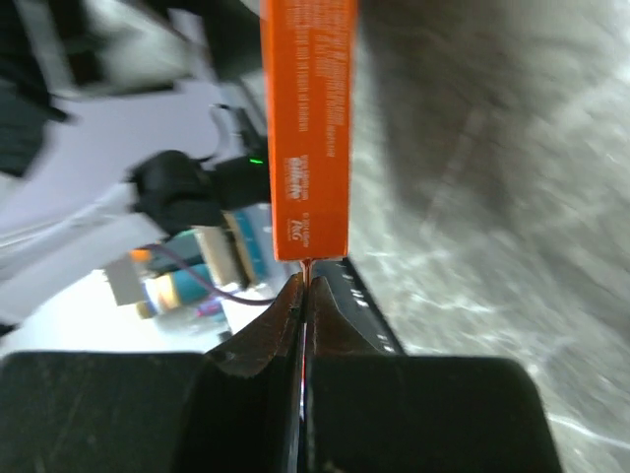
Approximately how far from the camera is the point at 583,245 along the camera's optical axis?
11.9 centimetres

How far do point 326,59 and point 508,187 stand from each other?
81 millimetres

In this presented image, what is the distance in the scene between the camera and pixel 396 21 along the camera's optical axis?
165mm

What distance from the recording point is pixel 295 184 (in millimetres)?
116

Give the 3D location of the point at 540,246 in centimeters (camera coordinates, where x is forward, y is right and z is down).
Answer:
(13.5, 7.7, 0.4)

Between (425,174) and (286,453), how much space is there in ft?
0.468

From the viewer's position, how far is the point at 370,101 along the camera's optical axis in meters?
0.207

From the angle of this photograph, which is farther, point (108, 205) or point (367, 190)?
point (108, 205)

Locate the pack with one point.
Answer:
[307,129]

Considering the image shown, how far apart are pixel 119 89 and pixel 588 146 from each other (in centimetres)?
21.4

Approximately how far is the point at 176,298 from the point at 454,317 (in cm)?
269.6

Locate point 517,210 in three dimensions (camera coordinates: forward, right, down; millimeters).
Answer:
(139, 70, -9)

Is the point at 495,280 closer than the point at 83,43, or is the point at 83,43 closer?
the point at 495,280

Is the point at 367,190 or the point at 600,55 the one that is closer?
the point at 600,55

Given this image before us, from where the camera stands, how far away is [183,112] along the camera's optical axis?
0.691 metres

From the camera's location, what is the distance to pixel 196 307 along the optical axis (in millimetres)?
2765

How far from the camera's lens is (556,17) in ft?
0.339

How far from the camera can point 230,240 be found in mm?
807
